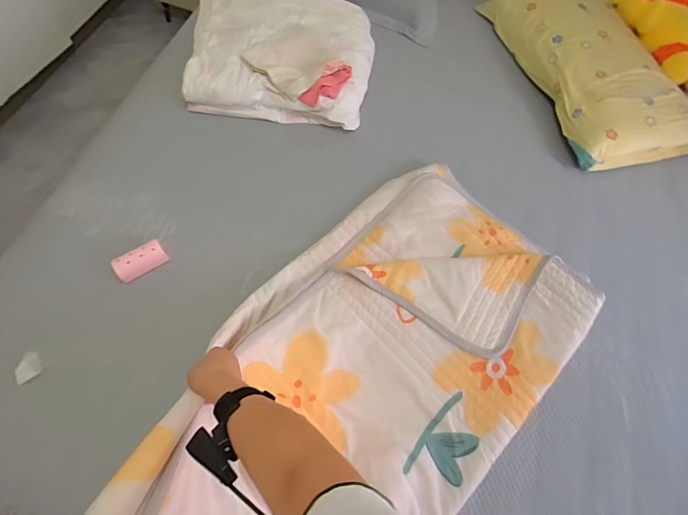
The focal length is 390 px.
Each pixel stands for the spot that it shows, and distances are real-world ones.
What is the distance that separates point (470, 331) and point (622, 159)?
673 millimetres

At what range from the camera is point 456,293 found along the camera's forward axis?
2.867ft

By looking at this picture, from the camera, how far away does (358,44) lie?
1.09 m

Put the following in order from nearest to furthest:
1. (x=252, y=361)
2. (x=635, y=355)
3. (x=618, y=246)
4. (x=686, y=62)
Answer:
(x=252, y=361)
(x=635, y=355)
(x=618, y=246)
(x=686, y=62)

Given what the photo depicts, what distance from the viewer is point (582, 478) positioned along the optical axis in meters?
0.80

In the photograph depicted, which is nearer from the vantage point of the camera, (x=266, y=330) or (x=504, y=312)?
(x=266, y=330)

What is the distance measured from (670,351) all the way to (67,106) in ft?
7.60

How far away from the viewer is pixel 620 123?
1021mm

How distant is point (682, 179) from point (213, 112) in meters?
1.31

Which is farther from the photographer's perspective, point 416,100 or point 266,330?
point 416,100

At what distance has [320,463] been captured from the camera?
1.173 feet

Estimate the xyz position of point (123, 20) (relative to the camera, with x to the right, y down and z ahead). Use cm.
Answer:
(-106.1, -114.5, 184.3)

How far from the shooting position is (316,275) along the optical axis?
2.897 feet

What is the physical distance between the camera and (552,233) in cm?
104.2

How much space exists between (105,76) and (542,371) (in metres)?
2.12

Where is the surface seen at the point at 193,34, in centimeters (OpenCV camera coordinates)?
(-43.5, -64.8, 110.7)

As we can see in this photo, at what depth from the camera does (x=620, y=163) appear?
103.4 centimetres

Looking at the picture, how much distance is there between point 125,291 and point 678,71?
5.292 feet

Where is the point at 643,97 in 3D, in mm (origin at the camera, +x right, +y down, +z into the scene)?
(824, -442, 1025)

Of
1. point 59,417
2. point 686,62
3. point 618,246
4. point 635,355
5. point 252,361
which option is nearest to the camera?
point 252,361

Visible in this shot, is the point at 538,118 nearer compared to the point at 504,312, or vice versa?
the point at 504,312

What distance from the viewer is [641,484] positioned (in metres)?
0.80

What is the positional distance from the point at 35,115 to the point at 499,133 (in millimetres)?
1846
